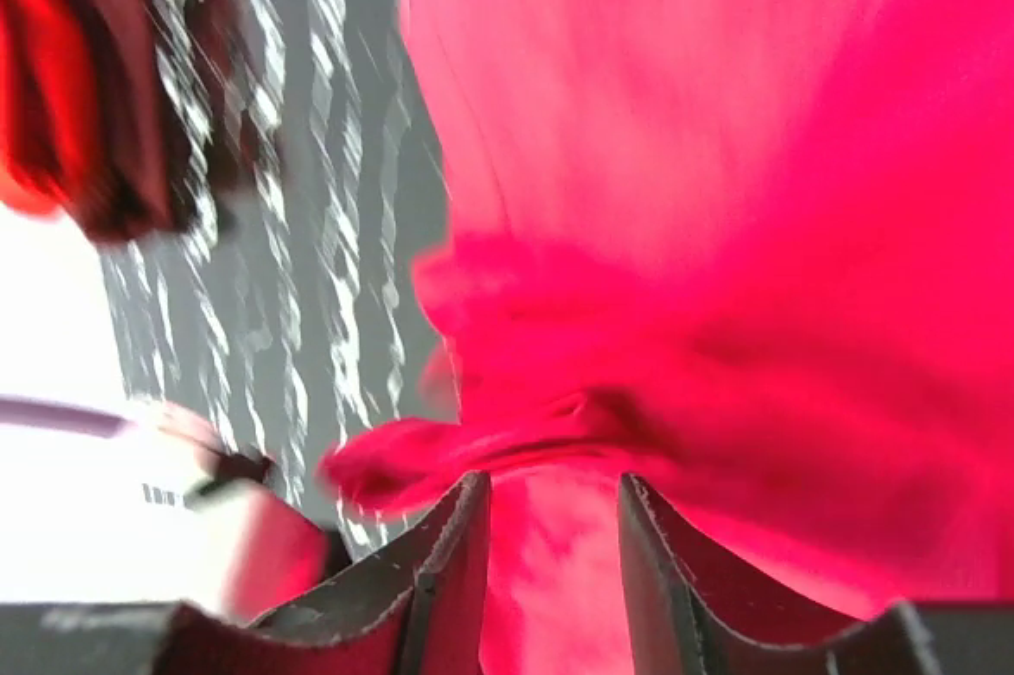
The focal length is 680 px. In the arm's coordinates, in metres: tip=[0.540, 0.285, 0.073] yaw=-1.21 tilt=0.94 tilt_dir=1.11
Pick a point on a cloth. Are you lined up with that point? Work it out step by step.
Cloth: at (769, 263)
Going straight down, the gripper lands at: (669, 443)
Offset right in the image ≈ 0.026 m
Offset up in the image ≈ 0.048 m
Image right, in the arm's axes = (cos(yaw), sin(yaw)) = (cos(-1.21), sin(-1.21)) = (0.353, -0.936)
Image up, in the arm's axes = (-sin(yaw), cos(yaw)) = (0.936, 0.353)
Move = offset right × image right + offset up × image up = 0.026 × (0.353, -0.936) + 0.048 × (0.936, 0.353) = (0.054, -0.007) m
Target = tip + move = (0.540, 0.285) + (0.054, -0.007) = (0.594, 0.278) m
Length of the move = √(0.054² + (-0.007)²) = 0.054 m
Lined up (within 0.02 m)? 0.054 ≥ 0.02, so no
